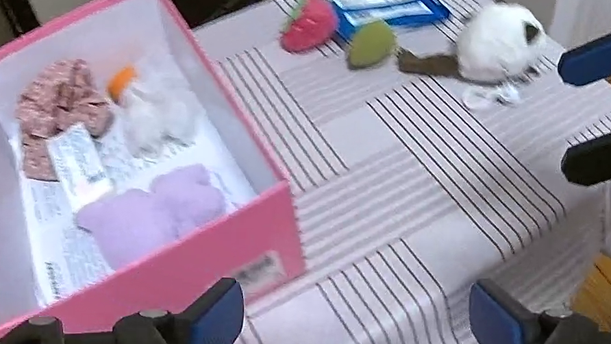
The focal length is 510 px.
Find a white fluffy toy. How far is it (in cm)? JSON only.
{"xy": [155, 116], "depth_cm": 41.7}
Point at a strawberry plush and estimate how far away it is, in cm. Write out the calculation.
Location: (309, 24)
Edges: (294, 54), (330, 3)
Size in pixels = sqrt((330 - 294)^2 + (54 - 3)^2) = 62 px
True size: about 6.4 cm
Distance from the camera = focal length * true size / size in pixels = 510 * 6.4 / 62 = 52.6 cm
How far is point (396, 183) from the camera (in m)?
0.414
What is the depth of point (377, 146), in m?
0.439
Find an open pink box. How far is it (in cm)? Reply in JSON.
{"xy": [182, 253], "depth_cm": 26.3}
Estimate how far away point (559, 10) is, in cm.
108.5
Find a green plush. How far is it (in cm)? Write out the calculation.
Location: (372, 46)
Edges: (347, 62), (392, 30)
Size in pixels = sqrt((392 - 347)^2 + (62 - 30)^2) = 55 px
True size: about 5.5 cm
Distance from the camera = focal length * true size / size in pixels = 510 * 5.5 / 55 = 51.0 cm
